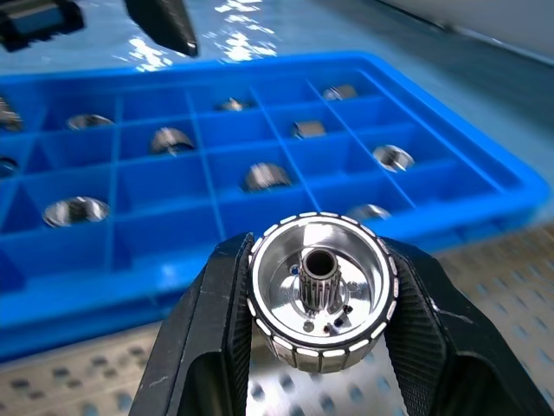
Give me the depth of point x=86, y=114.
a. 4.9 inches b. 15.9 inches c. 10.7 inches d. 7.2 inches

c

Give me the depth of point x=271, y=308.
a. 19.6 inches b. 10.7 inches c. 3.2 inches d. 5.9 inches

c

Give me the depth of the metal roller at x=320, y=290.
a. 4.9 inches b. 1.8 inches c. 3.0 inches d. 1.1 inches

c

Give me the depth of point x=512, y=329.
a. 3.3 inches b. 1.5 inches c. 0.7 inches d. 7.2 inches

d

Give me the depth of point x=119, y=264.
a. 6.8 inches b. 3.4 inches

a

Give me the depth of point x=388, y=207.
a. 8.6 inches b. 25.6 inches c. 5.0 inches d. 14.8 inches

a

